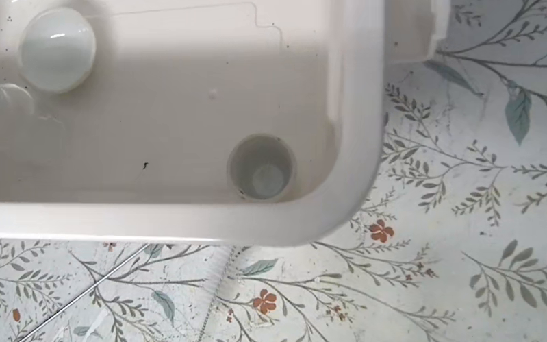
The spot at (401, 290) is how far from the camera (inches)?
12.0 in.
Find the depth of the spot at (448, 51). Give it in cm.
33.5 cm from the camera.
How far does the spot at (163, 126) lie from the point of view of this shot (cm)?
It's 35.2 cm away.
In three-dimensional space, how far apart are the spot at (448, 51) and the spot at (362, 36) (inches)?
Around 7.8 in.
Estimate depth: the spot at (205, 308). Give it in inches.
About 12.5 in.
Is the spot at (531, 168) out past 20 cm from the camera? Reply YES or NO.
YES
